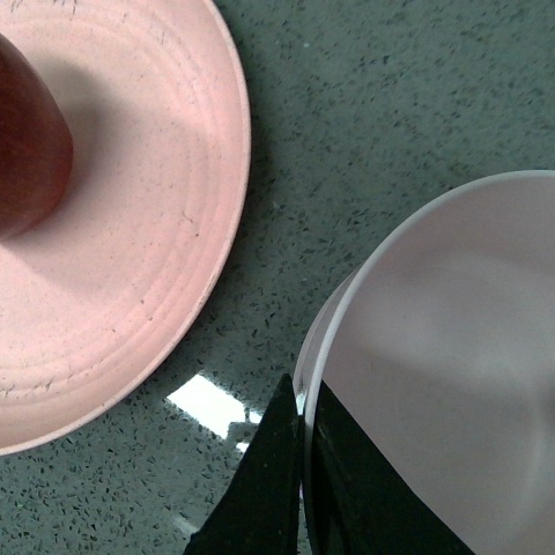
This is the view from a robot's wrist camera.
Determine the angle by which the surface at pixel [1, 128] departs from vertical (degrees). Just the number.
17
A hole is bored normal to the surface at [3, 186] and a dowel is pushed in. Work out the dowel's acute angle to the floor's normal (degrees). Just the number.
86
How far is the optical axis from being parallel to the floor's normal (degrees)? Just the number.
11
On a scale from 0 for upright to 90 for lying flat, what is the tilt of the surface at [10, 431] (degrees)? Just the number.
39
